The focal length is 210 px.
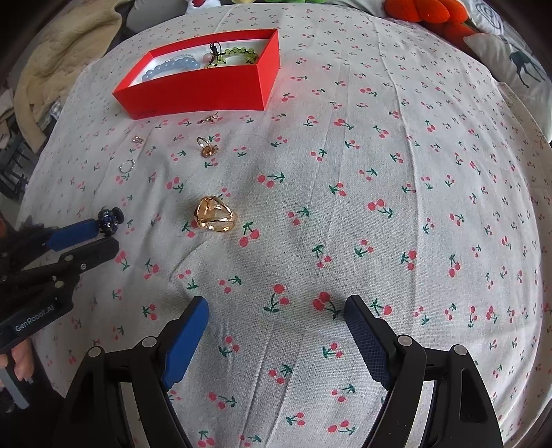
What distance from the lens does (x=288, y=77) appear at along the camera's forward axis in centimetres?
18.8

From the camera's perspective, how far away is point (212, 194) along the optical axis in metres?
0.150

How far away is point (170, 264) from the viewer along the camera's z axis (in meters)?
0.131

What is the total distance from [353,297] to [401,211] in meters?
0.075

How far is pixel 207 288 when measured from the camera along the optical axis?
0.408ft

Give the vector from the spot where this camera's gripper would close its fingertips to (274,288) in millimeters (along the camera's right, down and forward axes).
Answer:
(-2, -10, -7)

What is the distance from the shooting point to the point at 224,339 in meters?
0.112

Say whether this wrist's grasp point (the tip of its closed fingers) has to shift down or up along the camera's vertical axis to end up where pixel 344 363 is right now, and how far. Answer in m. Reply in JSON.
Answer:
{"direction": "down", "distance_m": 0.032}

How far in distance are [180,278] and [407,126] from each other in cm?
23.8

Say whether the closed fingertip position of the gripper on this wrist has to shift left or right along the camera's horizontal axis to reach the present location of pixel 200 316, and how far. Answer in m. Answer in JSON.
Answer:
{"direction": "left", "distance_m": 0.042}

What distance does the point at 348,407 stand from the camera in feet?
0.306

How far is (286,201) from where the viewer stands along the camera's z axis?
14.1cm

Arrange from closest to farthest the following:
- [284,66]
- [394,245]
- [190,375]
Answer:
[190,375], [394,245], [284,66]

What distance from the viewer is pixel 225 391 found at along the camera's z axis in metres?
0.101

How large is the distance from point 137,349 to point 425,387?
17.1cm

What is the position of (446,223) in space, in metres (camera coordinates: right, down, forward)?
(0.134, -0.015, 0.129)

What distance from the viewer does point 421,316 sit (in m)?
0.111

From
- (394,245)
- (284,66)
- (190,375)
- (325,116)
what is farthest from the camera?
(284,66)

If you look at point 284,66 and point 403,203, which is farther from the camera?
point 284,66

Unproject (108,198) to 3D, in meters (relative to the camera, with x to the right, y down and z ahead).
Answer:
(-0.166, -0.043, 0.158)

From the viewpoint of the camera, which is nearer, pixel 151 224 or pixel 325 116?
pixel 151 224

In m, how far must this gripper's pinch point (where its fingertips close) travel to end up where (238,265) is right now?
0.033

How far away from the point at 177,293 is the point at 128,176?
13.4 centimetres

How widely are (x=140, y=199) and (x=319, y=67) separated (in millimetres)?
244

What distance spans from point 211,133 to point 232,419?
0.223 meters

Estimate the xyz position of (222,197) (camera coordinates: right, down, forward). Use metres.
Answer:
(-0.040, -0.033, 0.149)
